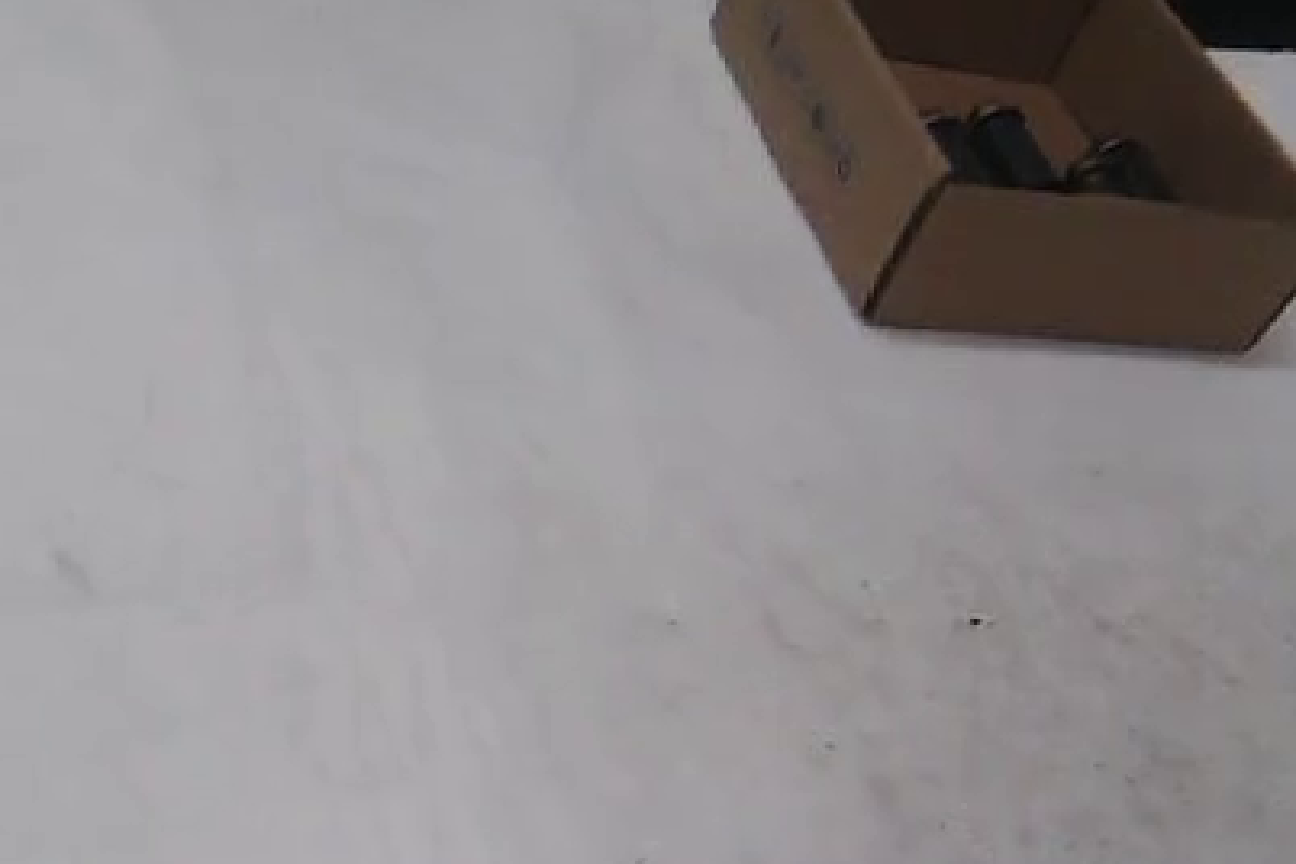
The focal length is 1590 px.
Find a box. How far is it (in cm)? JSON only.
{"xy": [1094, 262], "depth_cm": 45.6}
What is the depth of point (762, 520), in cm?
37.8
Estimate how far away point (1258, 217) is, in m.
0.460
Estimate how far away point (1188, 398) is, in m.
0.476
